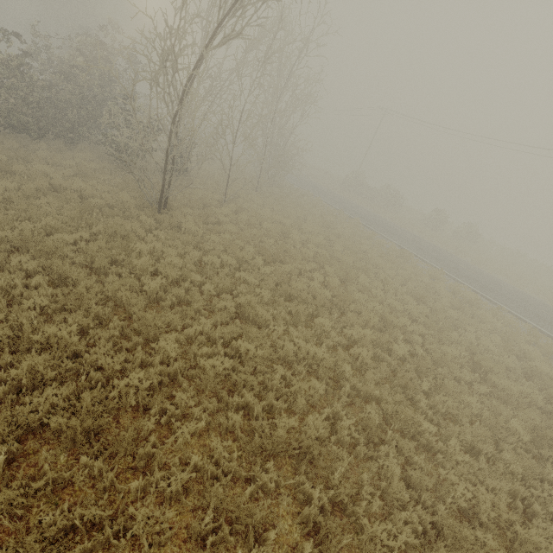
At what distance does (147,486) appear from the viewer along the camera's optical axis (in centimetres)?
389

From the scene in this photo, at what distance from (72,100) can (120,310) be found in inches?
638

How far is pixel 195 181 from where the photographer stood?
1812 centimetres

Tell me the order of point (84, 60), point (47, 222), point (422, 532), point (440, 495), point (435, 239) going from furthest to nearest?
point (435, 239), point (84, 60), point (47, 222), point (440, 495), point (422, 532)

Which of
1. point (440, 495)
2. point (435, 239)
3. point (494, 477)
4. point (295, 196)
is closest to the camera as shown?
point (440, 495)

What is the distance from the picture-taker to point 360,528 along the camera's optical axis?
430cm

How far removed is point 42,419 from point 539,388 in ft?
44.6

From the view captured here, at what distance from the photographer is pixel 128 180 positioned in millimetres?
13797

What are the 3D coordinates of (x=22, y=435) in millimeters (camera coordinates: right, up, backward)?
(-3678, -2292, -3996)

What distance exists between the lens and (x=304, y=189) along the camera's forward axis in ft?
104

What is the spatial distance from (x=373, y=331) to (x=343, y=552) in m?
6.21

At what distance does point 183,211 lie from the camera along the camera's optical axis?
13.4m

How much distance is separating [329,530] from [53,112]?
73.5ft

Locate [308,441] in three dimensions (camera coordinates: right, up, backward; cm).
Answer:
(55, -279, -468)

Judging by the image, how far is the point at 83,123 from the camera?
1694 cm

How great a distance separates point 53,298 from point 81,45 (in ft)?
67.5

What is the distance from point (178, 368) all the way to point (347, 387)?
382cm

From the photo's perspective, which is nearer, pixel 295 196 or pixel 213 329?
pixel 213 329

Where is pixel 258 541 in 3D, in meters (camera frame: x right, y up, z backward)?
(-0.25, -3.67, -3.83)

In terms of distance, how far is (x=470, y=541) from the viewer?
13.5 ft

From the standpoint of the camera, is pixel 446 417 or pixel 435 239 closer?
pixel 446 417

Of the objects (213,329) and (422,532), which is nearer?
(422,532)

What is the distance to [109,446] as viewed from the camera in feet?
14.0
